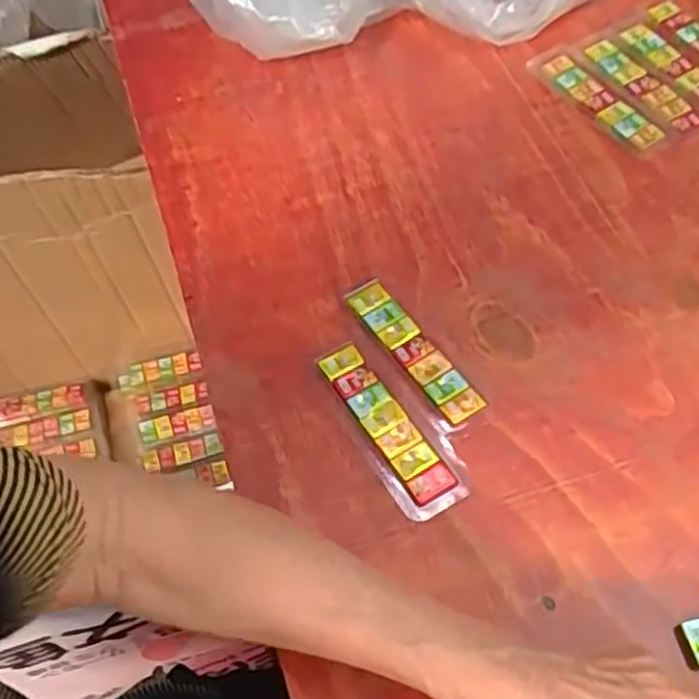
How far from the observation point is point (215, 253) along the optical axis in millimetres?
542

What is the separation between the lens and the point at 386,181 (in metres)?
0.569

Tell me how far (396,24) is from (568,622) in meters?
0.524

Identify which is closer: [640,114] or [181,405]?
[640,114]

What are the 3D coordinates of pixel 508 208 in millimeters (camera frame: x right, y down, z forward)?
(119, -99, 544)

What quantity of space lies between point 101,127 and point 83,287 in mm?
379

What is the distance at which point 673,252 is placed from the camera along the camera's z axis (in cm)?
50.3

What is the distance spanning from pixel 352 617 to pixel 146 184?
20.64 inches

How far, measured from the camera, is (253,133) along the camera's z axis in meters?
0.622

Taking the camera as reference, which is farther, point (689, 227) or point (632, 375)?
point (689, 227)

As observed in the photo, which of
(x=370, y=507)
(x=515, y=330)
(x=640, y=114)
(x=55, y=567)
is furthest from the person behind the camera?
(x=640, y=114)

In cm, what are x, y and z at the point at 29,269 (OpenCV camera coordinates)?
(-31.1, -6.8, 78.7)

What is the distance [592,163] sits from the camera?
0.563 metres

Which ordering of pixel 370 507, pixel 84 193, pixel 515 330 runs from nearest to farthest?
pixel 370 507 < pixel 515 330 < pixel 84 193

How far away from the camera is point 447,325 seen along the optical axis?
0.483 m

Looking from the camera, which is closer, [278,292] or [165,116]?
[278,292]

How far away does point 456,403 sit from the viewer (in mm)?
442

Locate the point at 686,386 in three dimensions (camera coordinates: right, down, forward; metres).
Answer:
(0.216, 0.024, 0.439)

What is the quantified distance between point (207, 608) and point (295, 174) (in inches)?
14.10

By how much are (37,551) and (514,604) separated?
0.233 metres

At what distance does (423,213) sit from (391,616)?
323mm

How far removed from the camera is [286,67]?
2.135 feet

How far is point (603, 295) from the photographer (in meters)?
0.488
